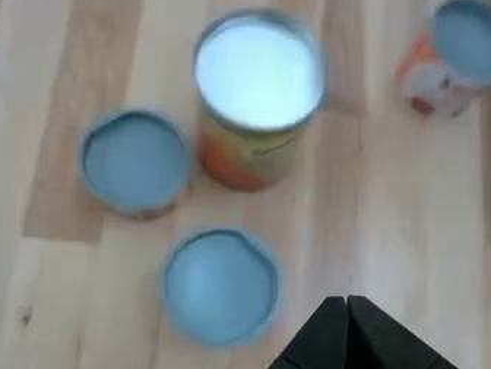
What's the tool-frame vertical offset between the gripper's line and the can at pixel (257,51) in meters? Count up as positive. Answer: 0.059
In which direction and by how much should the end effector translate sideways to align with the can at pixel (257,51) in meters? Use signs: + is right. Answer: -0.033
How far back from the lens is the can at pixel (257,51) in meters? Answer: 0.242
